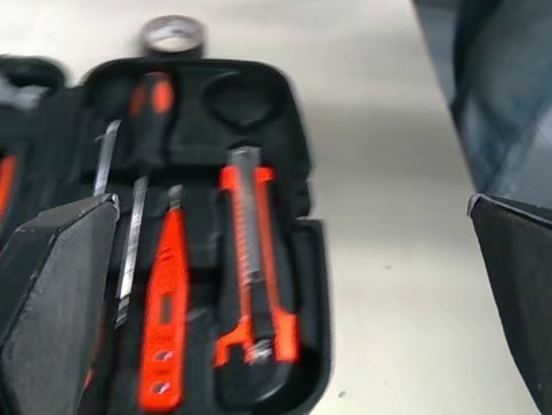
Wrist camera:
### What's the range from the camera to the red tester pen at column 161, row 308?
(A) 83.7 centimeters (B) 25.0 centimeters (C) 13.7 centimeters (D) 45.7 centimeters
B

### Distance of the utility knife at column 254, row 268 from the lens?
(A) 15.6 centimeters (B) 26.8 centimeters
B

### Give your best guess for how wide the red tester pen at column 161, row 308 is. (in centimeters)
2.0 centimeters

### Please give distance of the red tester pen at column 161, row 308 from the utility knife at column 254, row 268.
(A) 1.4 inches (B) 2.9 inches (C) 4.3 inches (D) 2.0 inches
D

